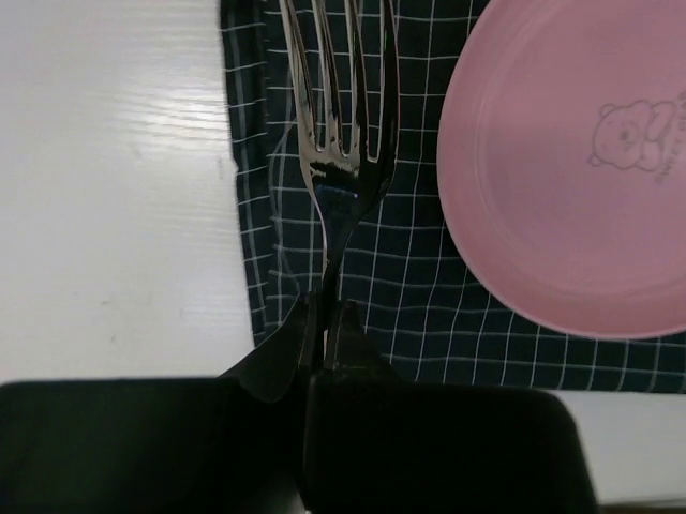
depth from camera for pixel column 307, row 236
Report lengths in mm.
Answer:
222 mm.
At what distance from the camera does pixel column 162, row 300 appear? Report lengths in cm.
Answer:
25.3 cm.
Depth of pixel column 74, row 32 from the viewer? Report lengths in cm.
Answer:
20.0 cm.
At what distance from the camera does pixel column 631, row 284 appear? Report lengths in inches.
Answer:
8.9 in.
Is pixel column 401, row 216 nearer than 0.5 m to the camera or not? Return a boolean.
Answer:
True
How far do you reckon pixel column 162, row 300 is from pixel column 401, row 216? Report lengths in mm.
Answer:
151 mm.
